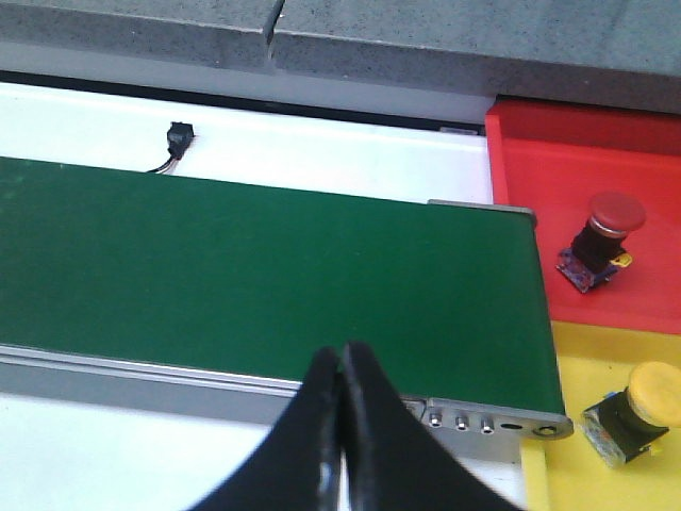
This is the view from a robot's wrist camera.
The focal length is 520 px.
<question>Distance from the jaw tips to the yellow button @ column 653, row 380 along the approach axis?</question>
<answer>Roughly 15.2 centimeters ahead of the tips.</answer>
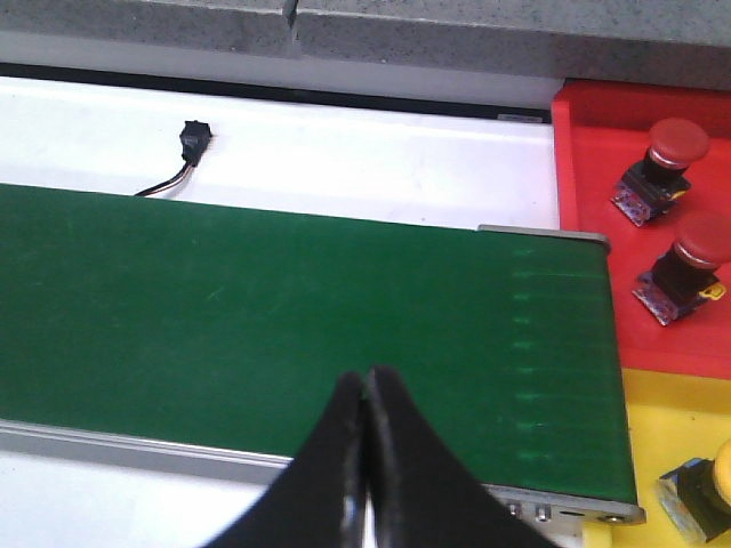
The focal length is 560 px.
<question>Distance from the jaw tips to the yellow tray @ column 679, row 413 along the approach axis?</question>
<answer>Roughly 19.4 centimeters ahead of the tips.</answer>
